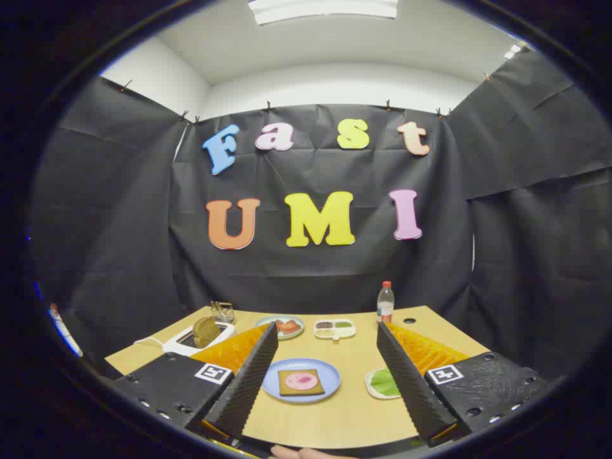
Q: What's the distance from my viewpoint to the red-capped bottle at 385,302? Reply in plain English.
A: Somewhere near 0.644 meters.
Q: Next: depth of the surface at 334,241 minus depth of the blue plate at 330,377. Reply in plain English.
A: It's 0.652 meters farther away.
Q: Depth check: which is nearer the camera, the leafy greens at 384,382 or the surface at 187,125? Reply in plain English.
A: Going with the leafy greens at 384,382.
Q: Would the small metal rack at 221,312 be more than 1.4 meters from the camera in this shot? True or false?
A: False
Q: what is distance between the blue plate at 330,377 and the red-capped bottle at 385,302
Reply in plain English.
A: I'd say 0.375 meters.
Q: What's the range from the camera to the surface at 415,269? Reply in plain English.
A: It's roughly 0.980 meters from the lens.
